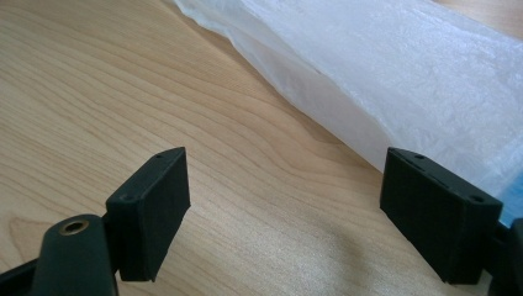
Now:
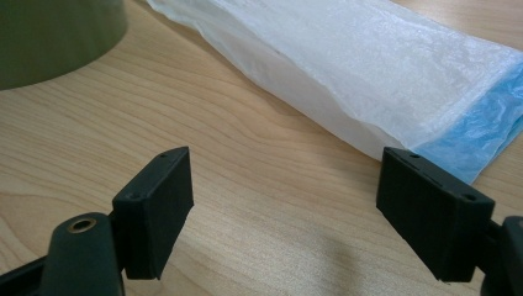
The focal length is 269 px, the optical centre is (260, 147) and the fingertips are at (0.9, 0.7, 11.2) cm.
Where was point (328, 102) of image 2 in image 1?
[375, 134]
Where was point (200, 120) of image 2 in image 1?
[227, 143]
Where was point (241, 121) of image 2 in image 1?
[272, 147]
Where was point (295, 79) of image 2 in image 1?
[335, 100]
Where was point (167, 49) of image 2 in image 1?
[194, 58]
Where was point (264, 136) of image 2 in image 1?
[298, 167]
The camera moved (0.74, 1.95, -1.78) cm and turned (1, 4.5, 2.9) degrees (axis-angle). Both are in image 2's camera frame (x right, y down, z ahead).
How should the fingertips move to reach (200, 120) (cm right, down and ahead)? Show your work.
Match in image 1: (227, 143)
Lens distortion: small
Without the rotation = (227, 143) rotated by (-1, -4.5, -2.9) degrees = (205, 150)
Shift in y = 150 - 120 = 30 px
Pixels from centre = 150 - 147 = 3 px
Depth = (focal length × move down - pixels from centre × move ahead) / shift = (269 × 1.95 - 3 × (-1.78)) / 30 = (524.55 - (-5.34)) / 30 = 529.89 / 30 = 17.7 cm
Right of the camera = (x - centre x) × depth / focal length = (200 - 260) × 17.7 / 269 = -3.9 cm
Down from the camera = (y - centre y) × depth / focal length = (120 - 147) × 17.7 / 269 = -1.8 cm
From the fingertips = (right, down, depth) - fingertips = (-3.9, -1.8, 17.7) - (0.9, 0.7, 11.2) = (-4.8, -2.5, 6.5) cm
Is that point where the fingertips would close? no
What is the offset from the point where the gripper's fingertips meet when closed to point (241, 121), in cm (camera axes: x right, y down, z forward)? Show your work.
Match in image 1: (272, 147)
Lens distortion: small
Without the rotation = (272, 147) rotated by (-1, -4.5, -2.9) degrees = (251, 152)
Shift in y = 152 - 121 = 31 px
Pixels from centre = 152 - 147 = 5 px
Depth = (focal length × move down - pixels from centre × move ahead) / shift = (269 × 1.95 - 5 × (-1.78)) / 31 = (524.55 - (-8.9)) / 31 = 533.45 / 31 = 17.2 cm
Right of the camera = (x - centre x) × depth / focal length = (241 - 260) × 17.2 / 269 = -1.2 cm
Down from the camera = (y - centre y) × depth / focal length = (121 - 147) × 17.2 / 269 = -1.7 cm
From the fingertips = (right, down, depth) - fingertips = (-1.2, -1.7, 17.2) - (0.9, 0.7, 11.2) = (-2.1, -2.4, 6.0) cm
Is that point where the fingertips would close? no
